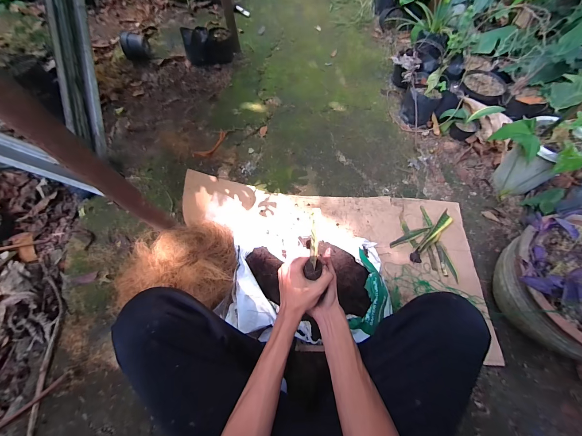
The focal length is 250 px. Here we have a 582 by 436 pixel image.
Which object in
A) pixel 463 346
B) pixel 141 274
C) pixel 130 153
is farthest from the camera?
pixel 130 153

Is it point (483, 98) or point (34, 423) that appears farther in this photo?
point (483, 98)

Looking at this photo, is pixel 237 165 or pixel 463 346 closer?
pixel 463 346

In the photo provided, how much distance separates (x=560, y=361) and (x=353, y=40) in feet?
5.329

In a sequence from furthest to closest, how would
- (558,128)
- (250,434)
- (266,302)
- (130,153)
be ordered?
(130,153)
(558,128)
(266,302)
(250,434)

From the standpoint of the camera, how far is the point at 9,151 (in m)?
0.433

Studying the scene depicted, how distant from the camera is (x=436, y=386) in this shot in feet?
1.195

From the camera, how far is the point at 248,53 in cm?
136.0

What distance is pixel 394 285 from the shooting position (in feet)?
2.501

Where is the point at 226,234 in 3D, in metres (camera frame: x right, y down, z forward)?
(-0.185, 0.047, 0.730)

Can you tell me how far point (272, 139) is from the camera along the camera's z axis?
3.564 feet

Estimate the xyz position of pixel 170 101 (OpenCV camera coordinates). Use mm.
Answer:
(-564, -549, 1185)

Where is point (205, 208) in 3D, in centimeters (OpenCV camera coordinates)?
(-28.4, -3.2, 84.2)

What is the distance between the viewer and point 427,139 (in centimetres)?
107.2

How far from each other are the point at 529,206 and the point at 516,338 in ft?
1.405

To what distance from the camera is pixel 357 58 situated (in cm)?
135.2

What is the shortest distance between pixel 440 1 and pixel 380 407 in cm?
173.0

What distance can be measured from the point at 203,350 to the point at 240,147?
2.770 ft

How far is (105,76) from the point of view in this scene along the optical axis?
1.229m

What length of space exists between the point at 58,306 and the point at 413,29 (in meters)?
1.932

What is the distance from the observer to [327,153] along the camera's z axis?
103.8 centimetres

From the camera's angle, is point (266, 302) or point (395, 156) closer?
point (266, 302)

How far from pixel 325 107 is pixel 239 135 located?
42.7 centimetres
